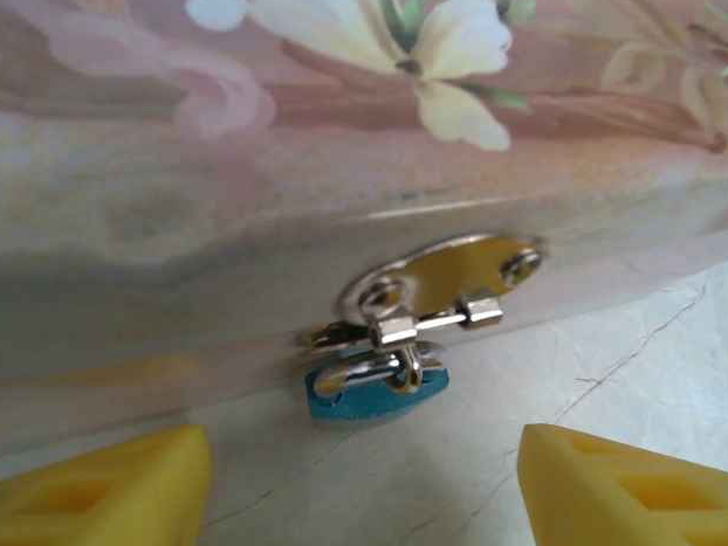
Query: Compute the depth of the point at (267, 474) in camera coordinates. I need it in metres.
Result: Around 0.101 meters
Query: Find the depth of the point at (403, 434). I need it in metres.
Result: Around 0.112 meters
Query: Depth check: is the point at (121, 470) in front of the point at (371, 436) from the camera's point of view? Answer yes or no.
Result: Yes
